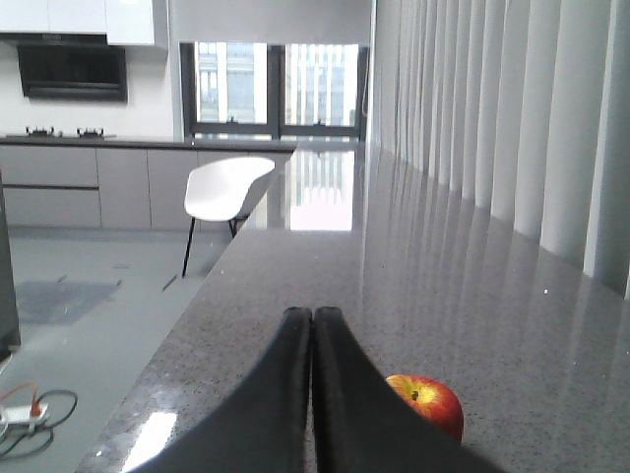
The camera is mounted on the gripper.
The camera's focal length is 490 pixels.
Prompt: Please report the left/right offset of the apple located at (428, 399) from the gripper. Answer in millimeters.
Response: Right by 89 mm.

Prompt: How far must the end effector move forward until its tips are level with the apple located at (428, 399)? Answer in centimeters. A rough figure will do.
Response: 19 cm.

